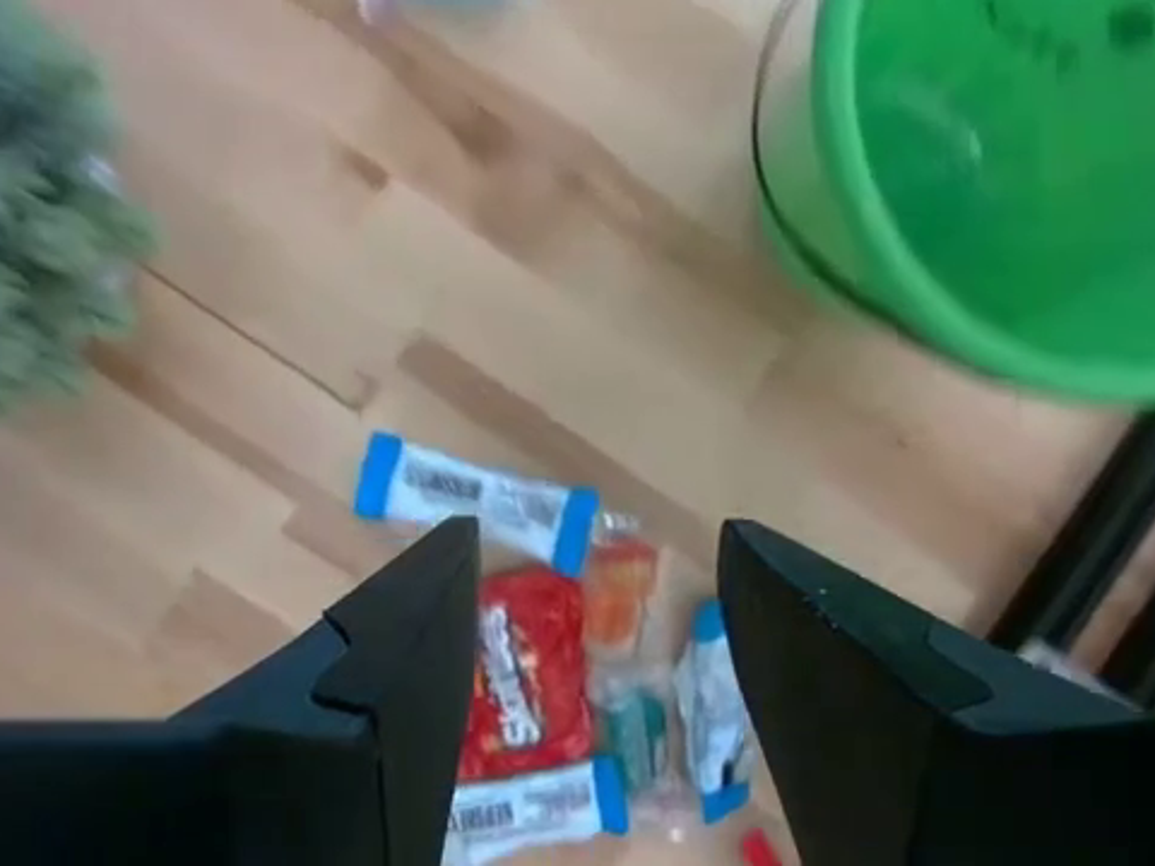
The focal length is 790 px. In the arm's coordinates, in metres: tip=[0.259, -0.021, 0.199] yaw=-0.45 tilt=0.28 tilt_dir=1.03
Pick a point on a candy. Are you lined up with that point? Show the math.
Candy: at (518, 667)
Going straight down, the gripper lands at: (558, 434)
Offset right in the picture ≈ -0.017 m
Offset up in the picture ≈ -0.096 m
Picture right, in the arm's axes = (cos(yaw), sin(yaw)) = (cos(-0.45), sin(-0.45)) = (0.900, -0.435)
Picture up, in the arm's axes = (-sin(yaw), cos(yaw)) = (0.435, 0.900)
Move = offset right * picture right + offset up * picture up = -0.017 * (0.900, -0.435) + (-0.096) * (0.435, 0.900) = (-0.057, -0.079) m
New position = tip + move = (0.259, -0.021) + (-0.057, -0.079) = (0.202, -0.100) m
Distance to move = sqrt((-0.057)^2 + (-0.079)^2) = 0.097 m
Lined up (within 0.02 m)? 0.097 >= 0.02, so no
